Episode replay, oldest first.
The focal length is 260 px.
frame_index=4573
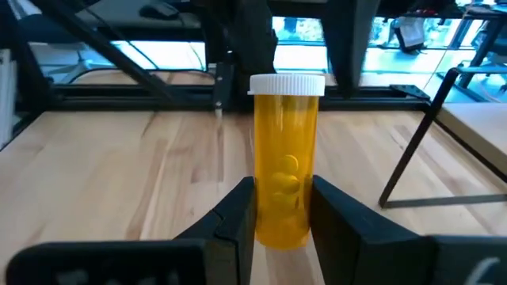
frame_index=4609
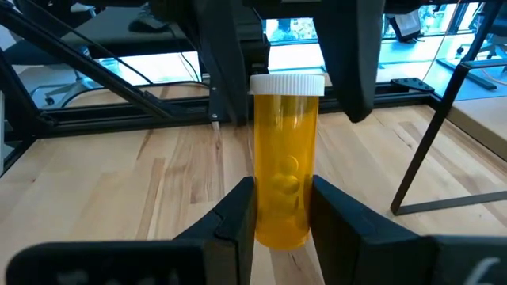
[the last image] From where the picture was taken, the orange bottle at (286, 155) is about 3.6 inches away.
